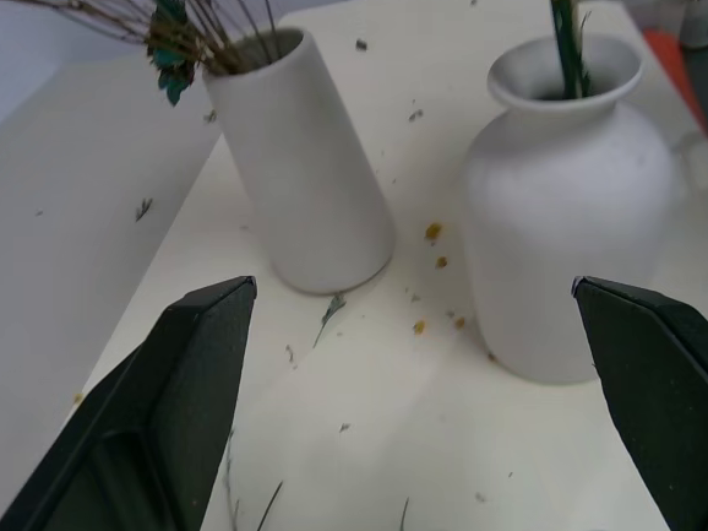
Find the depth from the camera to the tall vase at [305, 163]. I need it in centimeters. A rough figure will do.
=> 23 centimeters
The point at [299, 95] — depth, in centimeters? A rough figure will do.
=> 22 centimeters
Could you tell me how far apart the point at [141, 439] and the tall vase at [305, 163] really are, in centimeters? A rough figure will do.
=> 19 centimeters
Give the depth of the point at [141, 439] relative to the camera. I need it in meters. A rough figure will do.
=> 0.06 meters
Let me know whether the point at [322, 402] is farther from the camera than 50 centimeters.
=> no
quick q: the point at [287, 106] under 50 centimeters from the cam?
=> yes
